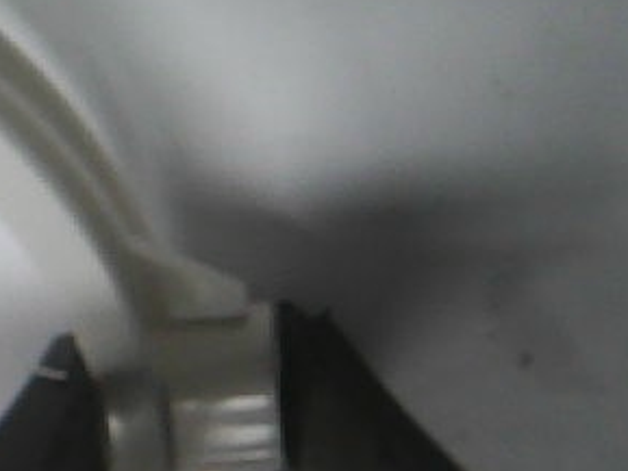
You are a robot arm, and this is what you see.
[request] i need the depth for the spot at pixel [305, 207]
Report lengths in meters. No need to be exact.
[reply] Maybe 0.12 meters.
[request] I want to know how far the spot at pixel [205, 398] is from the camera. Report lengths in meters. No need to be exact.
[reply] 0.11 meters or so.
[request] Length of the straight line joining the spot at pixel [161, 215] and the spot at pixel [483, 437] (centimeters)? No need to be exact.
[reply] About 4 centimeters.
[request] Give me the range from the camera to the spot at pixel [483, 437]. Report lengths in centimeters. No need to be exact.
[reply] 13 centimeters from the camera.
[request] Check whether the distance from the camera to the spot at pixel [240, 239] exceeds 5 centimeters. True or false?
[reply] true
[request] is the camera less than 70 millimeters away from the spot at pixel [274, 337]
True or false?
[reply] false
